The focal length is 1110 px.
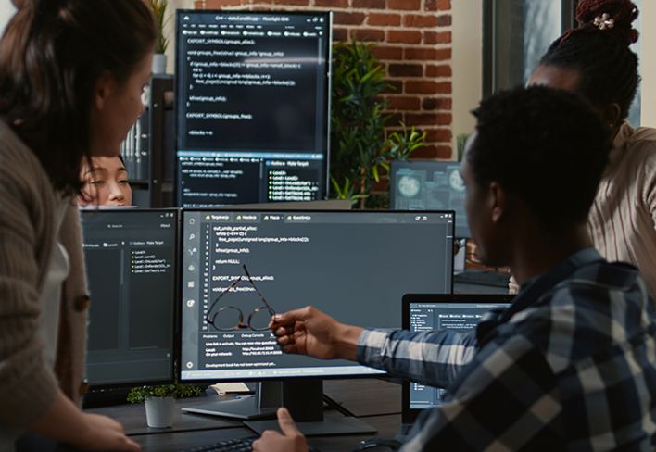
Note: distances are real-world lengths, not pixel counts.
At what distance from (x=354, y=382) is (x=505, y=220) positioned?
129cm

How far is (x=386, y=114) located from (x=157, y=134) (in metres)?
1.89

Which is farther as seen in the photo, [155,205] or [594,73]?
[155,205]

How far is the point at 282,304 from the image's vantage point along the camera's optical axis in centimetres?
214

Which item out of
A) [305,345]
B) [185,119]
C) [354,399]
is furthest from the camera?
[185,119]

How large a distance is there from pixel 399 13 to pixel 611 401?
5233 millimetres

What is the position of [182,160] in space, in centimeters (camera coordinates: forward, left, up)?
(447, 59, 26)

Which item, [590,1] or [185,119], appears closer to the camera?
[590,1]

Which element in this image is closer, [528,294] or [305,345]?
[528,294]

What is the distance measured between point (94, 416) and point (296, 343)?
0.60 meters

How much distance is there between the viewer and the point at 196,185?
446cm

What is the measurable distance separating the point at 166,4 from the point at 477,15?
178cm

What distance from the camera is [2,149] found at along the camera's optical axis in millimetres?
1250

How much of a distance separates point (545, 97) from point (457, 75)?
5.15m

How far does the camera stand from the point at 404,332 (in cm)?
186

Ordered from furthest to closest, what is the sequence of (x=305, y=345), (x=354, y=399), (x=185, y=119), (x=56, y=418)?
(x=185, y=119) > (x=354, y=399) > (x=305, y=345) > (x=56, y=418)

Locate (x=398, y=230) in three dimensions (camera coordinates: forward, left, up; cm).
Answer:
(221, -14, -1)

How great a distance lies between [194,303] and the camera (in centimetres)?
211

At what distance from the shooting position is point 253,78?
4.54 m

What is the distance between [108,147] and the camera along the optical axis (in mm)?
1385

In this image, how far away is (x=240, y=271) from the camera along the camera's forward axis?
6.98ft

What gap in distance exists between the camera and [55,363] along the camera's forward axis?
58.6 inches

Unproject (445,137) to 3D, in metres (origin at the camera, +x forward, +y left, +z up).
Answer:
(6.34, -0.67, 0.51)
